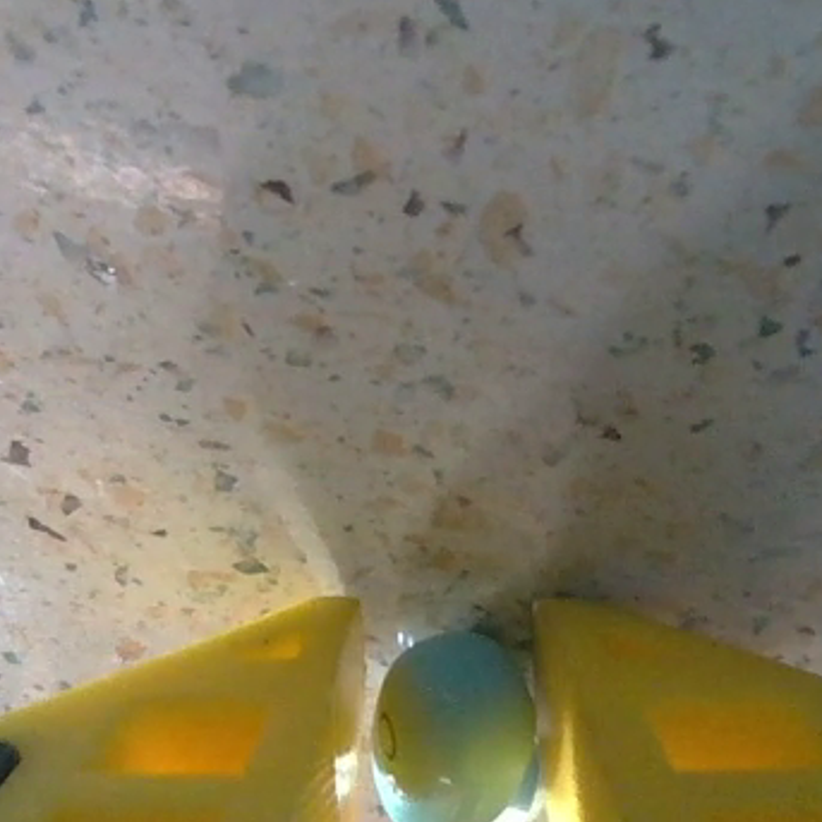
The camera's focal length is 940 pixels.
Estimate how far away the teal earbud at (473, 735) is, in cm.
8.5
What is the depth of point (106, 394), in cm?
8.1
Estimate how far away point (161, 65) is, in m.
0.063
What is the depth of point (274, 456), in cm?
8.2
